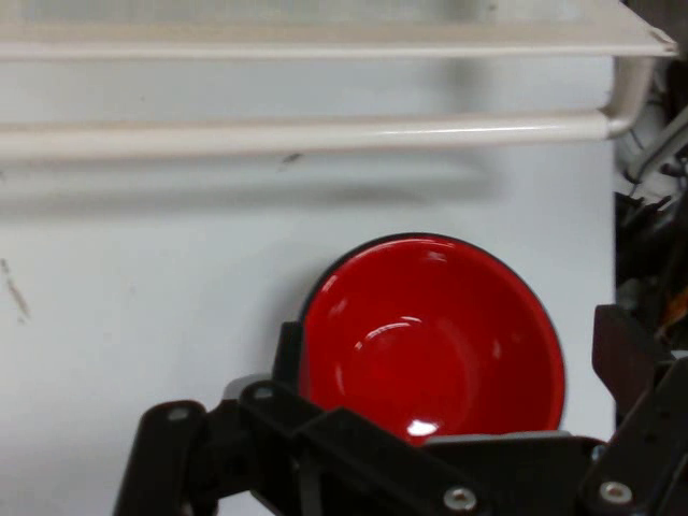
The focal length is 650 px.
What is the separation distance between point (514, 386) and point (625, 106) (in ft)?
0.546

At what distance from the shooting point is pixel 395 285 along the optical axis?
1.302 feet

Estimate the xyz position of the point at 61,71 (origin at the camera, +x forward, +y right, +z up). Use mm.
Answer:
(453, -195, 128)

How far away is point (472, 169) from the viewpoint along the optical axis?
18.63 inches

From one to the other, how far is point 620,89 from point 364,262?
0.165 metres

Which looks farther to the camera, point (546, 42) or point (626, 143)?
point (626, 143)

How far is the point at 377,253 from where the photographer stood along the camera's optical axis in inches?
14.65

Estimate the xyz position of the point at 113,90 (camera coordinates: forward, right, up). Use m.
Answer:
(0.453, -0.160, 0.115)

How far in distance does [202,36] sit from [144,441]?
0.254 m

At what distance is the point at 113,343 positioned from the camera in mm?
390

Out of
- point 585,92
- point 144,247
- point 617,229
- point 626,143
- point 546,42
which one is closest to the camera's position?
point 546,42

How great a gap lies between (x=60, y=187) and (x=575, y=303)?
13.72 inches

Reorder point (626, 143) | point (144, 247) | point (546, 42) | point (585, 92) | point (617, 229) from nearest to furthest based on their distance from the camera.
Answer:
point (546, 42) → point (144, 247) → point (585, 92) → point (617, 229) → point (626, 143)

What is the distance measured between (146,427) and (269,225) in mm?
317

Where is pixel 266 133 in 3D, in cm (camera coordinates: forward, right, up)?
(32.1, -3.9, 6.1)

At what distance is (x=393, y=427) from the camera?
390mm

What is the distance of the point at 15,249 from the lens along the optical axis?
402 mm

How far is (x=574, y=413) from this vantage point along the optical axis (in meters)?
0.416

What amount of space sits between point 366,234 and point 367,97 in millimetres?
112

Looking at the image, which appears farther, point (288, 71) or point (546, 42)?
point (288, 71)

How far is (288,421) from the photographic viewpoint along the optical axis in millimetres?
122

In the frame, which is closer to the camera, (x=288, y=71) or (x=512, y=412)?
(x=512, y=412)

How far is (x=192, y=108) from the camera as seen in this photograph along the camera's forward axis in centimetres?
45.8
